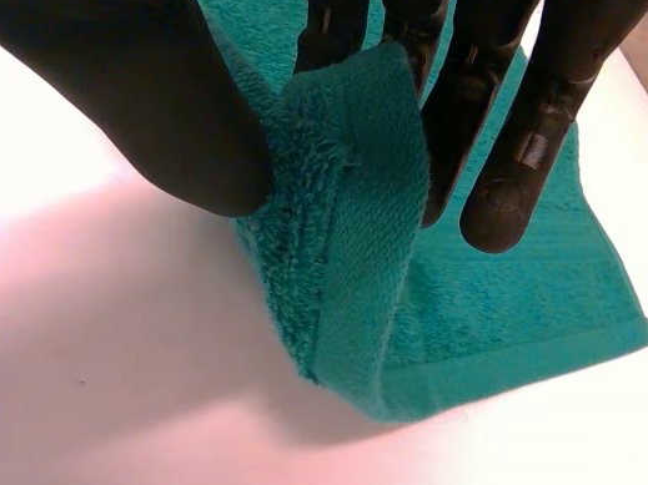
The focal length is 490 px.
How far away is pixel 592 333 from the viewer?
288mm

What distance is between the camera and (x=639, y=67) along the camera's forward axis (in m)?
0.604

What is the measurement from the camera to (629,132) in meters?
0.501

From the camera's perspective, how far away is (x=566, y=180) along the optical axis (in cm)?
35.4

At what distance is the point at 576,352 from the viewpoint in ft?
0.898

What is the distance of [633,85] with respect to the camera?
1.904 ft

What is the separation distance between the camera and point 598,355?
11.13 inches
